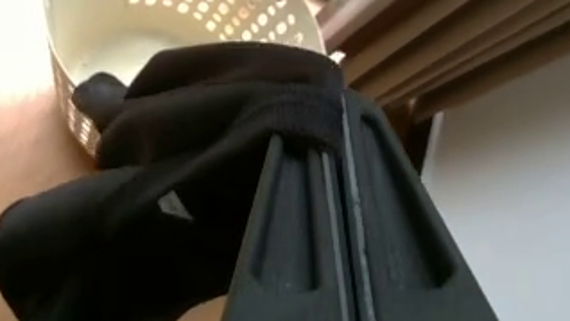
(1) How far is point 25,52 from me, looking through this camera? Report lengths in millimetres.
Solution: around 994 mm
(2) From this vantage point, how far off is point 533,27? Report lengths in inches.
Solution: around 36.5 in
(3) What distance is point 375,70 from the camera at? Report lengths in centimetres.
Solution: around 114.1 cm
